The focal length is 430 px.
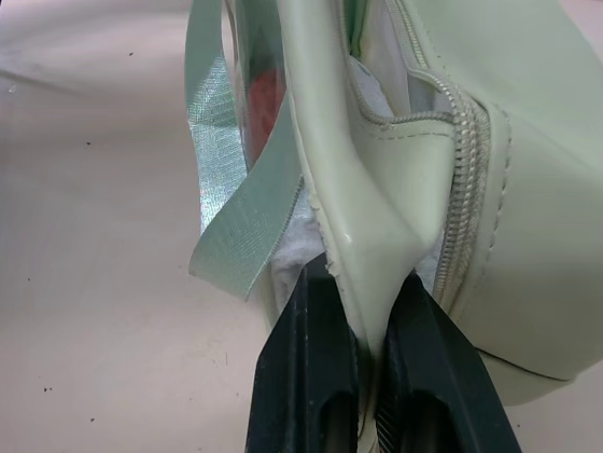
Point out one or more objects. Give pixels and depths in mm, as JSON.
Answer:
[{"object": "zipper track", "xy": [465, 200], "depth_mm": 75}]

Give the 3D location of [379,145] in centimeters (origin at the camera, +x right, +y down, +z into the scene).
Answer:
(1.5, -1.5, 7.9)

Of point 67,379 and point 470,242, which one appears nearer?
point 470,242

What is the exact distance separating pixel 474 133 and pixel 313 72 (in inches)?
1.15

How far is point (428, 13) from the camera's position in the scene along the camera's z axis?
0.10 meters

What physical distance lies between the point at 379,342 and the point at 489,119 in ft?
0.14

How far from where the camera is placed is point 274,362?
61 millimetres

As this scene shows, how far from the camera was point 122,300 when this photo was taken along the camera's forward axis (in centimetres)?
20.5

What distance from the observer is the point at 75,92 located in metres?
0.28

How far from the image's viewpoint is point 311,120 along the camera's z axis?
0.226ft

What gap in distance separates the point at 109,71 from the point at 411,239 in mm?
295

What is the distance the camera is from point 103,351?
19.2cm

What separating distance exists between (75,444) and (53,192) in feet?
0.44

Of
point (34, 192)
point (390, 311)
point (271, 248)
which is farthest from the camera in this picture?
point (34, 192)

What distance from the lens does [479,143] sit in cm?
7.3

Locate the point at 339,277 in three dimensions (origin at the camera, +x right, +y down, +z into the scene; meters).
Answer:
(0.006, 0.008, 0.065)

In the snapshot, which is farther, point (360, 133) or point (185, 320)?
point (185, 320)

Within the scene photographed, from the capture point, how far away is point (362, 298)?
0.06 metres
